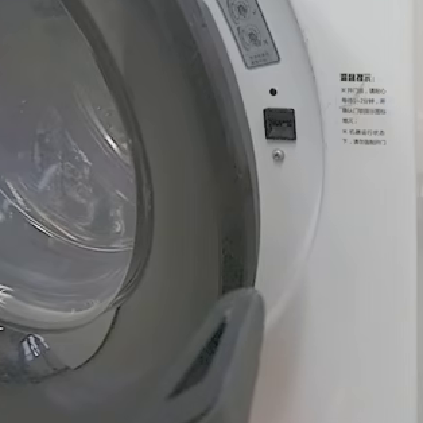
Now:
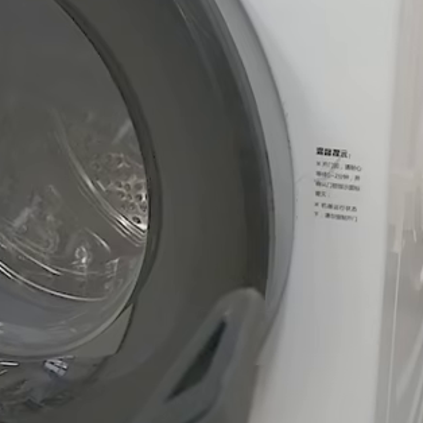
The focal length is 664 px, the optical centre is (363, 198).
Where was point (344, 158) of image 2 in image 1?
[368, 82]
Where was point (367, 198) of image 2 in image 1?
[394, 124]
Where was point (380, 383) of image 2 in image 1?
[419, 308]
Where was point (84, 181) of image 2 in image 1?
[105, 139]
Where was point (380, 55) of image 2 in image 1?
out of view
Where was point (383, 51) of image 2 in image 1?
out of view
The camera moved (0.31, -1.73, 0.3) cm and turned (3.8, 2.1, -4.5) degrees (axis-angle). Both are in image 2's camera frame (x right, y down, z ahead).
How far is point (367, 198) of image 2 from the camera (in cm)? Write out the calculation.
Same point in image 1: (394, 124)
Lens distortion: small
Corrected for the turn = (394, 124) rotated by (-3.8, -2.1, 4.5) degrees = (374, 170)
Disparity in y = 170 - 198 = -28 px
Pixels from centre = 170 - 198 = -28 px
Depth = (focal length * move down - pixels from centre * move ahead) / disparity = (664 * (-1.73) - (-28) * 0.3) / (-28) = (-1148.72 - (-8.4)) / (-28) = -1140.32 / (-28) = 40.7 cm
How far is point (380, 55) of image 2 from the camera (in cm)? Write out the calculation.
Same point in image 1: out of view, so can't triangulate
Depth ≈ 37.3 cm
